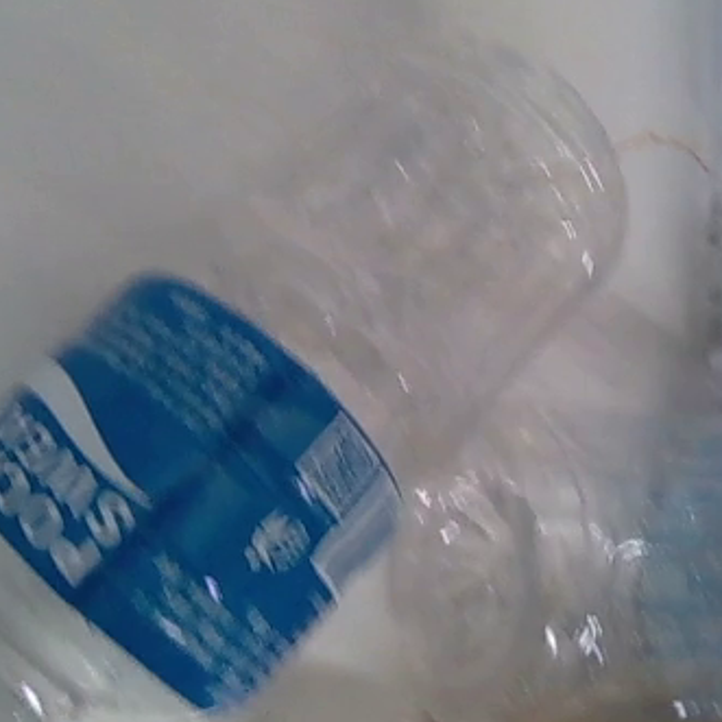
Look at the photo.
What translation of the gripper, in its own frame, lands the fingertips on the blue label at (177,491)? Use a full sentence.
In the end effector's own frame, reaching the blue label at (177,491) takes a move of 28 millimetres left, 7 millimetres up and 33 millimetres forward.

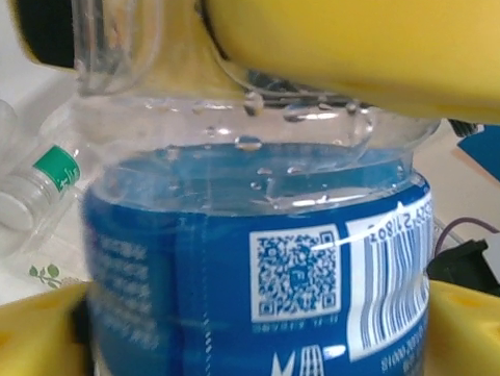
What translation of the gripper, in its own frame, lands the fingertips on the blue-labelled bottle at (227,276)? Use a full sentence.
In the end effector's own frame, reaching the blue-labelled bottle at (227,276) takes a move of 4 millimetres left, 31 millimetres up and 25 millimetres back.

